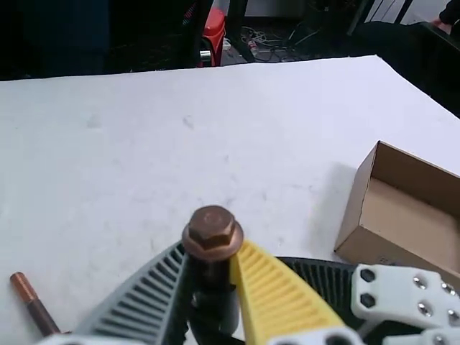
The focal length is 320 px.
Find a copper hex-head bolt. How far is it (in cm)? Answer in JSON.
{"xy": [213, 235], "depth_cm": 11.2}
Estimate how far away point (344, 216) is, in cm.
37.4
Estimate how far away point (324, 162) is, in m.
0.438
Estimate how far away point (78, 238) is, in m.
0.306
